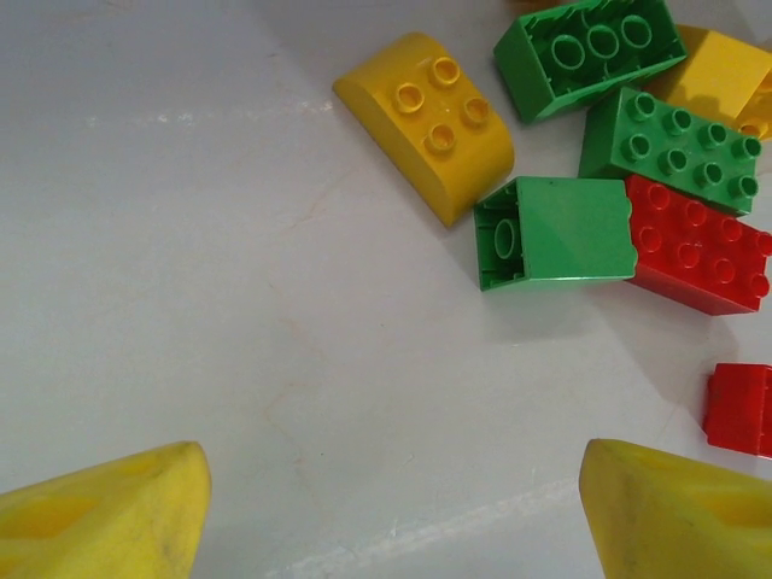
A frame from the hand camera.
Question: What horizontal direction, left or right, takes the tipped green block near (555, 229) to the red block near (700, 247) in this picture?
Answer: right

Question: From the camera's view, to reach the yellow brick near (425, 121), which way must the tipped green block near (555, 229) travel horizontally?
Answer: left

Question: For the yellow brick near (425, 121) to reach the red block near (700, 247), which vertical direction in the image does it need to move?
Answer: down

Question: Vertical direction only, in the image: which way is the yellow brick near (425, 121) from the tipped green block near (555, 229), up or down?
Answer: up

